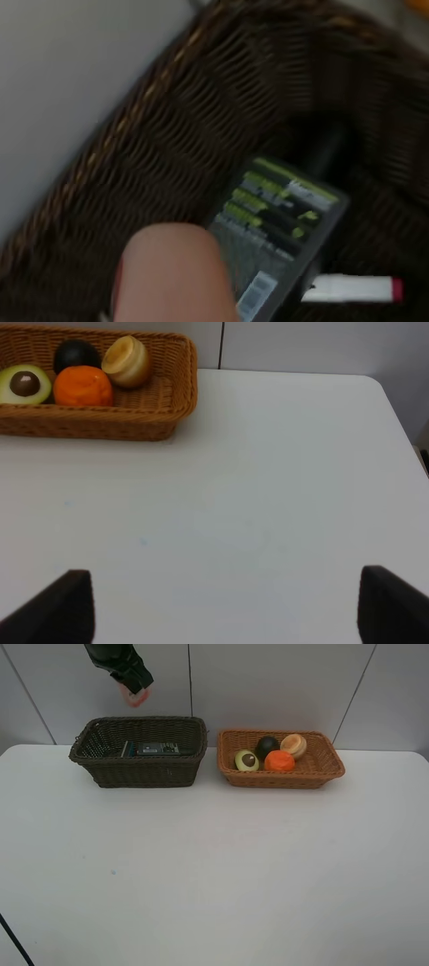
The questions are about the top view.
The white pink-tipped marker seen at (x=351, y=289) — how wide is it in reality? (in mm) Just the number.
15

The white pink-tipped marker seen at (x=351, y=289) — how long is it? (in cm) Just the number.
4.8

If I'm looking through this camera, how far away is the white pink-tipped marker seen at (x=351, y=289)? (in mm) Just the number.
316

